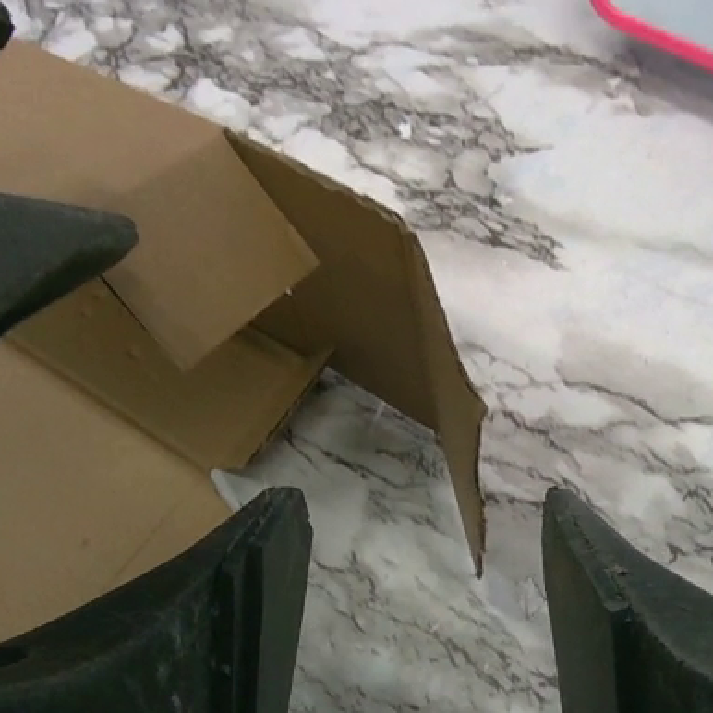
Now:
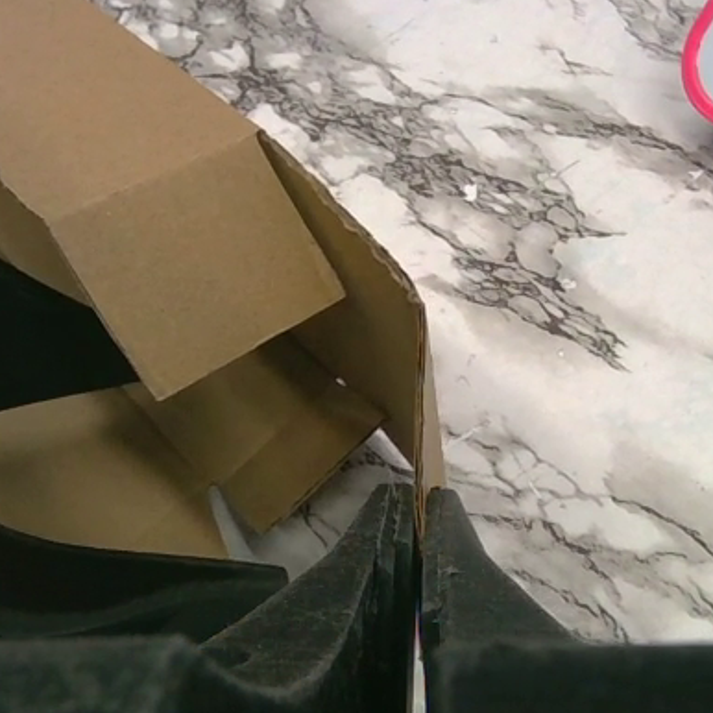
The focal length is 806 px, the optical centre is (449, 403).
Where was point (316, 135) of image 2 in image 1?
[255, 100]
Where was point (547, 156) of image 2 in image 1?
[473, 86]
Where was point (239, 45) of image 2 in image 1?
[172, 26]
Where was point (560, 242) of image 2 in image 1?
[493, 163]
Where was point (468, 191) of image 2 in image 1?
[402, 129]
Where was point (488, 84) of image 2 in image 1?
[410, 28]
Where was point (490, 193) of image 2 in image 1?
[423, 128]
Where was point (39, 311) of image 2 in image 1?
moved
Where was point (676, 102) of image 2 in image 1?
[588, 18]
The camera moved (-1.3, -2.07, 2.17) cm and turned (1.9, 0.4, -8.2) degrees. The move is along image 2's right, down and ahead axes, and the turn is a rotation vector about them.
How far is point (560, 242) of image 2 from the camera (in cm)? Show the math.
In image 1: (493, 163)
Lens distortion: small
With the camera's turn undone = (493, 163) rotated by (-1.9, -0.4, 8.2) degrees = (519, 200)
Shift in y = 200 - 242 = -42 px
Pixels from centre = 200 - 403 = -203 px
Depth = (focal length × move down - pixels from centre × move ahead) / shift = (806 × (-2.07) - (-203) × 2.17) / (-42) = (-1668.42 - (-440.51)) / (-42) = -1227.91 / (-42) = 29.2 cm
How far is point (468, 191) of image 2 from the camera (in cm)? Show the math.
In image 1: (402, 129)
Lens distortion: small
With the camera's turn undone = (402, 129) rotated by (-1.9, -0.4, 8.2) degrees = (434, 154)
Shift in y = 154 - 191 = -37 px
Pixels from centre = 154 - 403 = -249 px
Depth = (focal length × move down - pixels from centre × move ahead) / shift = (806 × (-2.07) - (-249) × 2.17) / (-37) = (-1668.42 - (-540.33)) / (-37) = -1128.09 / (-37) = 30.5 cm
